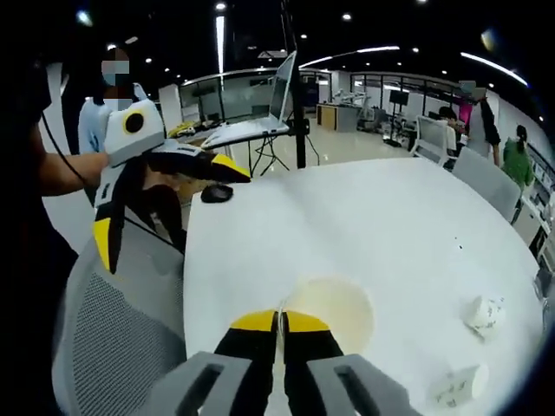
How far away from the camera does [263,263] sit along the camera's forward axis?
0.313m

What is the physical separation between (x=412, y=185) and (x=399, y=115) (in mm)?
5381

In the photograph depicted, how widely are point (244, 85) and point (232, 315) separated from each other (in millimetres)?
6659

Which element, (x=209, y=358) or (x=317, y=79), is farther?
(x=317, y=79)

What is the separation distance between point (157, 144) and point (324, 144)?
12.345 ft

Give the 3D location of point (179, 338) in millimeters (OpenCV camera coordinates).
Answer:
(-153, 179, 212)

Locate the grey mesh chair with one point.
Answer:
(113,338)

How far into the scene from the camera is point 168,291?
255mm

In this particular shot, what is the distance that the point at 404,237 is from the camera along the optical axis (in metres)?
0.326

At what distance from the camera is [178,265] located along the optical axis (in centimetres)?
31.3

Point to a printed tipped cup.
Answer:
(486, 312)

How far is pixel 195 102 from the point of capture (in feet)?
15.698

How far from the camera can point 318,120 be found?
4.793 m

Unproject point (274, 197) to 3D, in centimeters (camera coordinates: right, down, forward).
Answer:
(-1.1, -7.0, 48.0)

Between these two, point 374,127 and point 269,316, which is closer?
point 269,316

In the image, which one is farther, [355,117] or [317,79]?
[317,79]

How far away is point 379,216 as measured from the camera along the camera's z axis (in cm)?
38.7

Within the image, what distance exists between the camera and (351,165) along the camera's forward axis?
24.43 inches

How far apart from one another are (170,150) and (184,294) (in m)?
0.231
